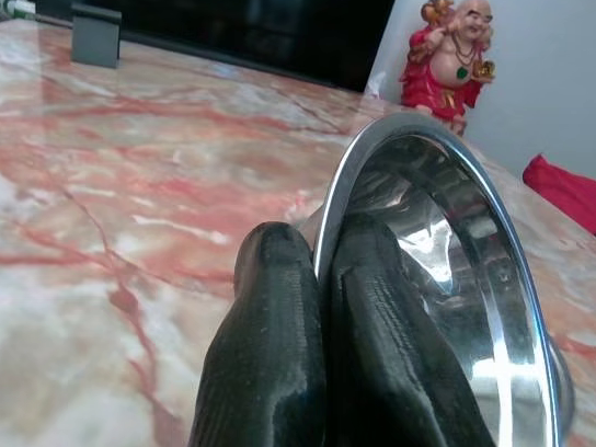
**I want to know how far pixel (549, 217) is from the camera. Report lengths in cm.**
61.7 centimeters

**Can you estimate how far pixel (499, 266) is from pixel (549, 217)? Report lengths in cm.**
50.2 centimeters

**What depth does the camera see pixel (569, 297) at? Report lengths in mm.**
418 millimeters

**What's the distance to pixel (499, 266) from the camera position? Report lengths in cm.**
18.9 centimeters

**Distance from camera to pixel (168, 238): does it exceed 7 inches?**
yes

